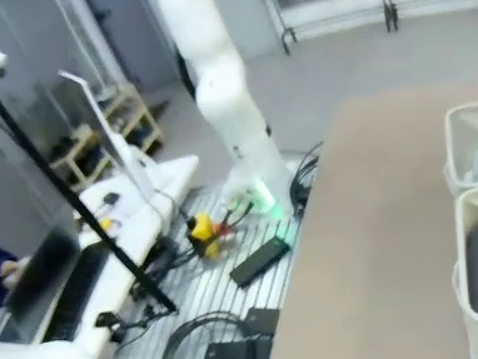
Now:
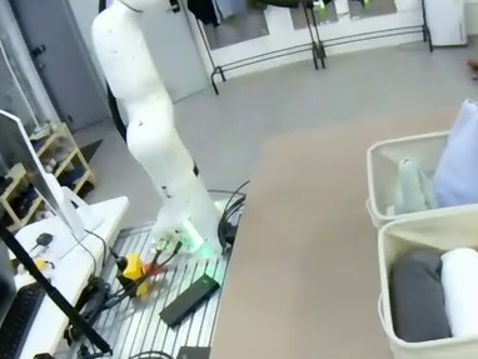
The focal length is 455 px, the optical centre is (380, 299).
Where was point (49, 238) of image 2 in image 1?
[116, 197]
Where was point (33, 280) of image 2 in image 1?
[98, 239]
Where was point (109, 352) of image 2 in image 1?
[175, 311]
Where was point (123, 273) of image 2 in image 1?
[192, 232]
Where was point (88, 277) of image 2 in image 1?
[155, 236]
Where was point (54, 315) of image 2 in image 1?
[119, 274]
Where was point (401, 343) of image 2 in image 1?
[475, 316]
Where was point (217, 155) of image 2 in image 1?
[288, 116]
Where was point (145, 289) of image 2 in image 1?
[215, 249]
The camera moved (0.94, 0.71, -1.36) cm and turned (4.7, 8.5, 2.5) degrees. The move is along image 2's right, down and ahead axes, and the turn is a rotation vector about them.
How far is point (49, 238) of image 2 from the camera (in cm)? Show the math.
In image 1: (116, 197)
Lens distortion: too large to triangulate
Depth ~ 115.4 cm
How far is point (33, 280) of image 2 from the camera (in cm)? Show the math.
In image 1: (98, 239)
Lens distortion: too large to triangulate
Depth ~ 107.3 cm
